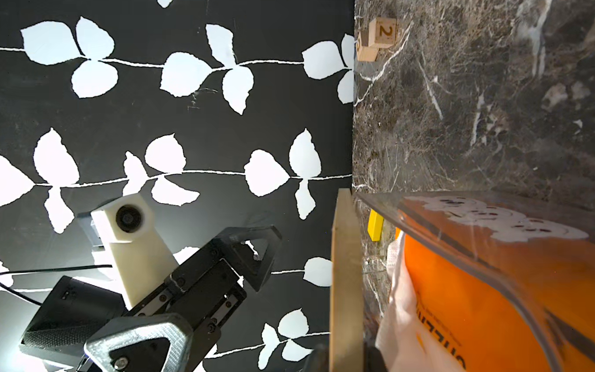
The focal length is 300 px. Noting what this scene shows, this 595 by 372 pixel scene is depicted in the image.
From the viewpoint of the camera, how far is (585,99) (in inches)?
5.33

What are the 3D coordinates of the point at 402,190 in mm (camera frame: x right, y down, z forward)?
(141, 6, 377)

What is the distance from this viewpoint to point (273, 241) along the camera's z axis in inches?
10.51

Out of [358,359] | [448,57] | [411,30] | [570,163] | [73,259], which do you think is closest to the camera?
[358,359]

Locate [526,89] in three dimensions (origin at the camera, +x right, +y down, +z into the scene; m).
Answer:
(0.150, -0.059, 0.173)

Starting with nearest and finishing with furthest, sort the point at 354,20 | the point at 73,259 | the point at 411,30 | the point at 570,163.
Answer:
the point at 570,163 → the point at 411,30 → the point at 354,20 → the point at 73,259

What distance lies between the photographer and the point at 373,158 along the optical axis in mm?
497

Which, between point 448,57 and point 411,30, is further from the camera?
point 411,30

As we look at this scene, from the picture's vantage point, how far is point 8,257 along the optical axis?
0.69 m

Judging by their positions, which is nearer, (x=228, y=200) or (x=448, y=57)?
(x=448, y=57)

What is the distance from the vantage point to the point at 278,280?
29.02 inches

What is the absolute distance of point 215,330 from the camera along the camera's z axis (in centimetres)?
26.7

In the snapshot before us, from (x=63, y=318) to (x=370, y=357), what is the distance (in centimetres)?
30.7

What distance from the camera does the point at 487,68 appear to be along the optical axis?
211 mm

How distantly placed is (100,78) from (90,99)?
0.142 feet

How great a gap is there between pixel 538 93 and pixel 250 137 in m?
0.57

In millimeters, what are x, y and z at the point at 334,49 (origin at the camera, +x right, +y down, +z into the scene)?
(86, -282, 656)

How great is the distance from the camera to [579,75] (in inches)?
5.48

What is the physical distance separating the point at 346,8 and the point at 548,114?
58.5 centimetres

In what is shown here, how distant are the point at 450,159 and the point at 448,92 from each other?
6.0cm

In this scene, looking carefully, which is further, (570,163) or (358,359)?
(570,163)

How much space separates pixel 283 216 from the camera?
711 millimetres

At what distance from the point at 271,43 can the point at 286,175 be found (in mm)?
267
